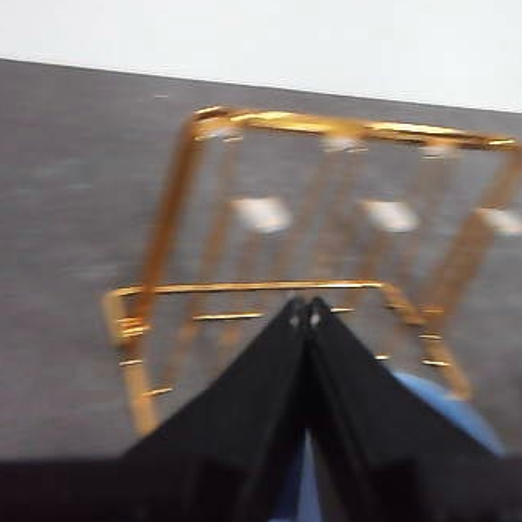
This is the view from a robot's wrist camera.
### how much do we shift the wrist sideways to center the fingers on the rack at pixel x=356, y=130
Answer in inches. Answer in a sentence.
Measured sideways from the fingers, the position of the rack at pixel x=356, y=130 is 1.1 inches right.

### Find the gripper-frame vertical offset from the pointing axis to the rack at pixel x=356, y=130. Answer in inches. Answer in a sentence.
In the gripper's frame, the vertical correction needed to align with the rack at pixel x=356, y=130 is 1.5 inches down.

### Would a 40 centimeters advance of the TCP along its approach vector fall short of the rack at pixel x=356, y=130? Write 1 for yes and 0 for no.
0

